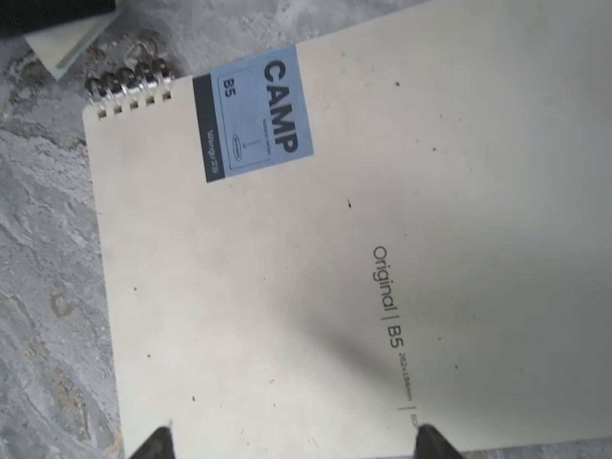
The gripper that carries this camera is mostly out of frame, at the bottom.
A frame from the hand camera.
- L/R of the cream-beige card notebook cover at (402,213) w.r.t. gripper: right
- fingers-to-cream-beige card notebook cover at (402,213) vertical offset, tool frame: up by 4 centimeters
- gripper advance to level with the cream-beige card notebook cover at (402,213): 8 centimeters
